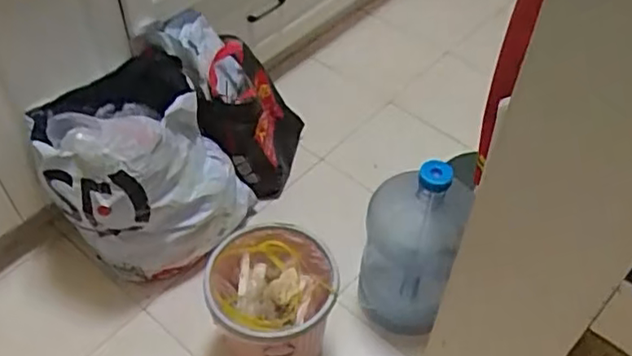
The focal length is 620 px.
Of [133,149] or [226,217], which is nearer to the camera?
[133,149]

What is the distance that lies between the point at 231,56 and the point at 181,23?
0.15m

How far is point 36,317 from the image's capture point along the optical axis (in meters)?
1.43

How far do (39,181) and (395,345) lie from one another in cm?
82.5

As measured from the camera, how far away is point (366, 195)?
1.57 meters

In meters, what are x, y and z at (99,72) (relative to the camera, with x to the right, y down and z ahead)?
(-0.424, -0.206, 1.226)

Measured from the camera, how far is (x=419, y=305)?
1.20 m

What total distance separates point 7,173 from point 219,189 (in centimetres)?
43.1

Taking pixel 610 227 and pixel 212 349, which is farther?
pixel 212 349

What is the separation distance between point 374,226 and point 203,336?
1.480 feet

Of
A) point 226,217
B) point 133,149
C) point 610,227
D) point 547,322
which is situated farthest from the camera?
point 226,217

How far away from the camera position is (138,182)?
3.733 ft

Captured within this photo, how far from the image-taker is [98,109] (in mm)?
1320

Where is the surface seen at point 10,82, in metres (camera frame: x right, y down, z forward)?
(-0.575, -0.179, 1.179)

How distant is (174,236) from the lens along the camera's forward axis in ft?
4.22

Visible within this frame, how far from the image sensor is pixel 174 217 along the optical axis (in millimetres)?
1256

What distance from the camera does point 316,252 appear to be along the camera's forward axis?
45.41 inches

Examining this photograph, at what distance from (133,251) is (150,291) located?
156mm

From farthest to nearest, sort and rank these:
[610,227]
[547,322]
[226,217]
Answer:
[226,217]
[547,322]
[610,227]

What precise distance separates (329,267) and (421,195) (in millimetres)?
214

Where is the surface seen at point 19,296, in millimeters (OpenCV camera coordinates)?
(-685, 273, 1435)

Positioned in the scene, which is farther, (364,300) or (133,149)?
(364,300)

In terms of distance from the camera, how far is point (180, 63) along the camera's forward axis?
51.62 inches
